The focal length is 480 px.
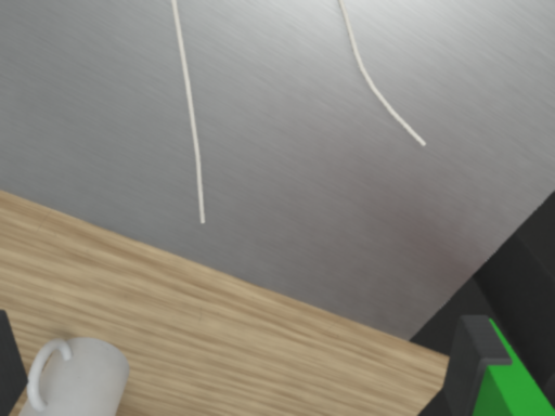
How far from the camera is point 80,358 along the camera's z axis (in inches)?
18.79

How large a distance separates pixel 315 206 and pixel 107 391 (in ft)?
0.897

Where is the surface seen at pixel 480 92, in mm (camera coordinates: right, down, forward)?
(162, -92, 381)

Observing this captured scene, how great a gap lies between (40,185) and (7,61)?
107 millimetres

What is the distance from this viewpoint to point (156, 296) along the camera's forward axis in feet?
1.561

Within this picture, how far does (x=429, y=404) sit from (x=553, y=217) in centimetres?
87.4

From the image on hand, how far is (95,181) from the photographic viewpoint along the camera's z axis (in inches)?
16.48

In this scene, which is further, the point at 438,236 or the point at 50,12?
the point at 438,236

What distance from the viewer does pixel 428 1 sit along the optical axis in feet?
1.145

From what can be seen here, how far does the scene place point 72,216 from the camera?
43.5 centimetres

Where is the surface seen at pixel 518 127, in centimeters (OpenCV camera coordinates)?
(19.9, -6.7, 39.5)

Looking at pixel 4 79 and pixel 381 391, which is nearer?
pixel 4 79

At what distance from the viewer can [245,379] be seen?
53.2 cm

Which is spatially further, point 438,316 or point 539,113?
point 438,316

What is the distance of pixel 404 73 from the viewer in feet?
1.226

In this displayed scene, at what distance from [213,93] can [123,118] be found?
78 millimetres

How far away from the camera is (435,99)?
15.09 inches
